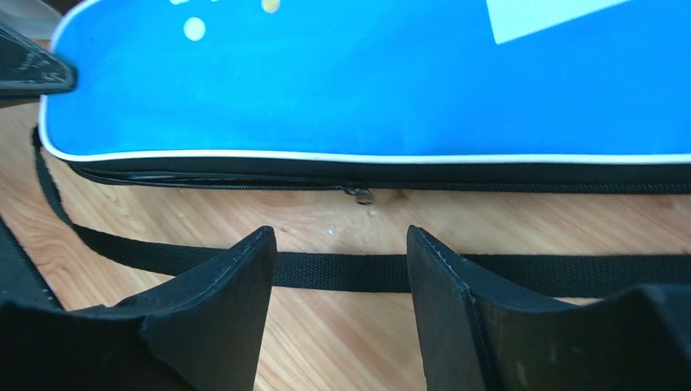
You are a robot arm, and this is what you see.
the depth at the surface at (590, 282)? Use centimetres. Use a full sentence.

The depth of the surface at (590, 282) is 14.8cm.

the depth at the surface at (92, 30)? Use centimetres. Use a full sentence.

The depth of the surface at (92, 30) is 18.6cm.

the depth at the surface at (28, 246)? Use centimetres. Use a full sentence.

The depth of the surface at (28, 246) is 26.2cm.

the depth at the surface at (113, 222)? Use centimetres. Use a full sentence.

The depth of the surface at (113, 222) is 23.9cm.

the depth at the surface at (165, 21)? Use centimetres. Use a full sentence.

The depth of the surface at (165, 21) is 17.2cm.

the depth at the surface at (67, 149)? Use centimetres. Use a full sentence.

The depth of the surface at (67, 149) is 17.2cm.

